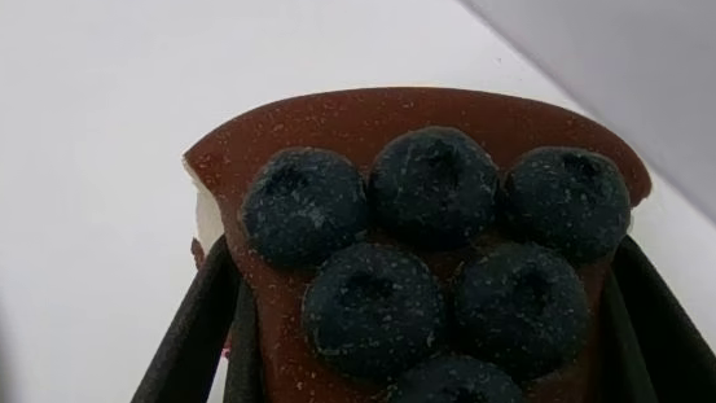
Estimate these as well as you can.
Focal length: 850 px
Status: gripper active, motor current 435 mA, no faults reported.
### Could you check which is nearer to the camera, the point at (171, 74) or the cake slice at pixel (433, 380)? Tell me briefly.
Closer: the cake slice at pixel (433, 380)

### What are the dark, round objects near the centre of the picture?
Blueberries

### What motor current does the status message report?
The status message reports a motor current of 435 mA.

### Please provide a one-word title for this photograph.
Dessert

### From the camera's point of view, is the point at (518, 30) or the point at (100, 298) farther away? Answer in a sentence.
It's the point at (518, 30).

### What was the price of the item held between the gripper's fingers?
The photograph does not show the item's price, so I cannot tell.

